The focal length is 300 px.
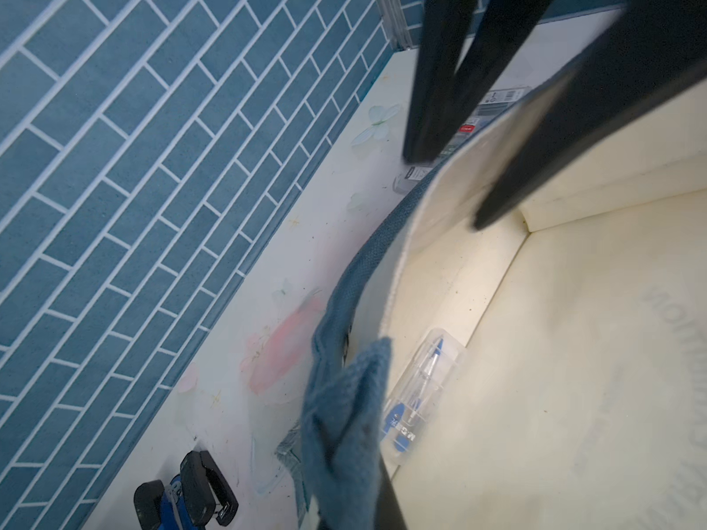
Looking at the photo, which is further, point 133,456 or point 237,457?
point 133,456

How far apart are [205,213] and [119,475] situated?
0.45 meters

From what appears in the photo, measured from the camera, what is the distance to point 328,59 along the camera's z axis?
65.5cm

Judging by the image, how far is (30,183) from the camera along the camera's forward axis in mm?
393

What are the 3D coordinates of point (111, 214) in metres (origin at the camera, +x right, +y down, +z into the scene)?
(-0.360, -0.069, 0.455)

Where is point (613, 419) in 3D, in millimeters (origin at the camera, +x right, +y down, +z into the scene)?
(149, 83, 161)

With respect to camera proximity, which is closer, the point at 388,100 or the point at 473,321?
the point at 473,321

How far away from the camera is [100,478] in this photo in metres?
0.52

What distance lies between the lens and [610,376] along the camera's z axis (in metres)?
0.17

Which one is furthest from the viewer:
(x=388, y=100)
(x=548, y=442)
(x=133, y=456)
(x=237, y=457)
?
(x=388, y=100)

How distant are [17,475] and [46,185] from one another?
41.3 centimetres

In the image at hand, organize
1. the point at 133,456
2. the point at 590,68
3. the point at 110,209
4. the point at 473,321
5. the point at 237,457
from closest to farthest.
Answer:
the point at 590,68, the point at 473,321, the point at 237,457, the point at 110,209, the point at 133,456

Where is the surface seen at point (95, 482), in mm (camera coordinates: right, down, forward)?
(-462, 364, 518)

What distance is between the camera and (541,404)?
18.7 centimetres

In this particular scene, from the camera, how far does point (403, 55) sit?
70.5 centimetres

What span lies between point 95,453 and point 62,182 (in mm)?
427

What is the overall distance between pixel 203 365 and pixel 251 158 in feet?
1.21

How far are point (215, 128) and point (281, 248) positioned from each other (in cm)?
21.9

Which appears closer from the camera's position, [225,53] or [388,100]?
[225,53]

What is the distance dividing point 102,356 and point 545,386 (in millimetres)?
617

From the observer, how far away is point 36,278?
41.4cm

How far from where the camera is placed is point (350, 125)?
67.0cm

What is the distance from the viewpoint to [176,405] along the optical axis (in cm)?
51.6
